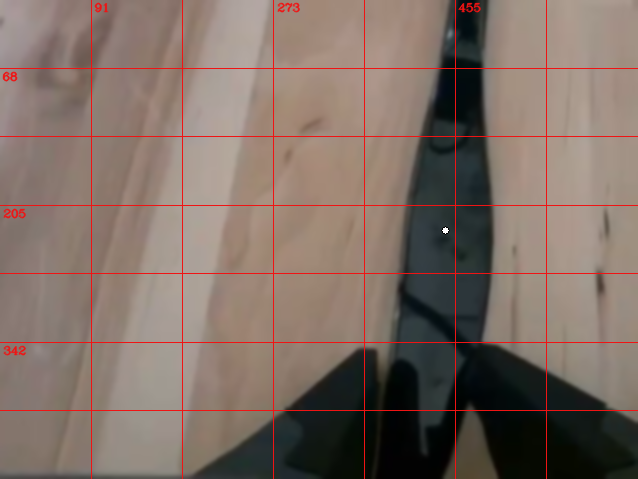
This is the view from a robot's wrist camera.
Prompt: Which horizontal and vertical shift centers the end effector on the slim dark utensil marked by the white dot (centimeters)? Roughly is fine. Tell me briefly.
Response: 0 cm right and 3 cm up, roughly.

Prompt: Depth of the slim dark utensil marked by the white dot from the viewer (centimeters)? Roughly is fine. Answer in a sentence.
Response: Its depth is about 10 cm.

